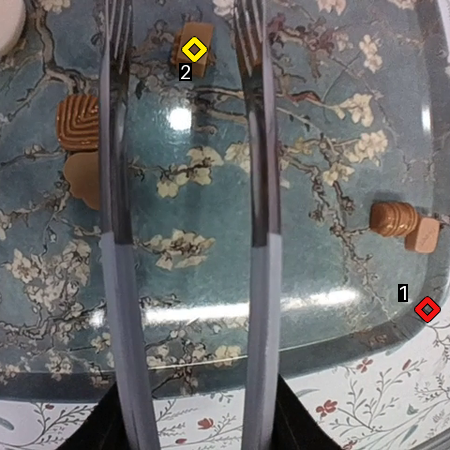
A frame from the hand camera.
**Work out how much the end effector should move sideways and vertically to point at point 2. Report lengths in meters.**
0.002 meters to the left and 0.100 meters up.

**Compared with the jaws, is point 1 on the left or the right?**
Right.

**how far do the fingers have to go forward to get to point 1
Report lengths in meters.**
0.081 meters.

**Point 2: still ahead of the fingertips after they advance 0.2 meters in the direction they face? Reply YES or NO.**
NO.

